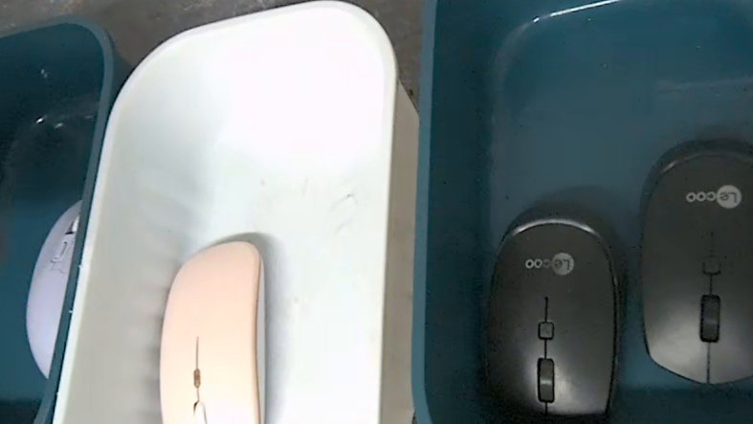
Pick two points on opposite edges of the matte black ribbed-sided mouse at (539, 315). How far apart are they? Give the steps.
True size ≈ 5.4 cm
Edges: (488, 311), (619, 322)
Apparent size = √((619 - 488)² + (322 - 311)²) = 131 px
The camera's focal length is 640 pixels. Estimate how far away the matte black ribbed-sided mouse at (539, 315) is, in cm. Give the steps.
Distance from the camera = focal length × true size / apparent size = 640 × 5.4 / 131 = 26.4 cm
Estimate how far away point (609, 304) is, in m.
0.263
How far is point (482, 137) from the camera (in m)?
0.322
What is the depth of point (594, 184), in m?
0.306
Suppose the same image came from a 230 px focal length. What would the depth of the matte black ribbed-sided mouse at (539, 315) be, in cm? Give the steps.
Distance from the camera = focal length × true size / apparent size = 230 × 5.4 / 131 = 9.5 cm
